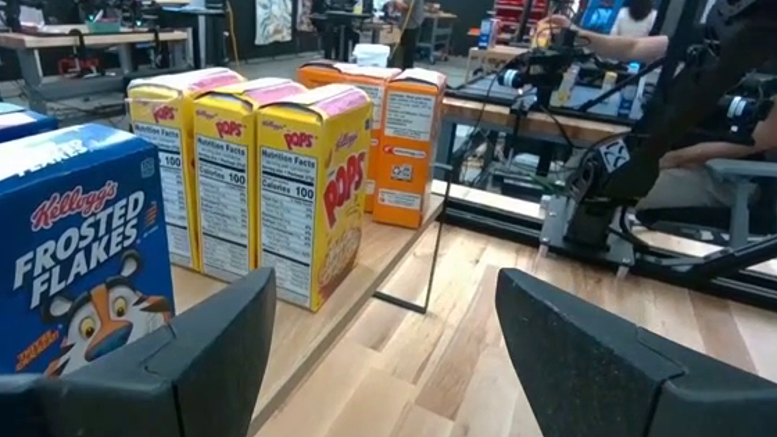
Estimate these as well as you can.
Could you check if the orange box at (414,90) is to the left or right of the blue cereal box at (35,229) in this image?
right
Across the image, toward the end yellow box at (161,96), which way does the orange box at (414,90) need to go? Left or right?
left
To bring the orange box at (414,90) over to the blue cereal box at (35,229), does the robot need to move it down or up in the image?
down
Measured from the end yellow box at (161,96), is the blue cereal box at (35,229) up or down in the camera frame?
down
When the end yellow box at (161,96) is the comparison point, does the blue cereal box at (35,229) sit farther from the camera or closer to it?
closer
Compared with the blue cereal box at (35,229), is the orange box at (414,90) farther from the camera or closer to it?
farther
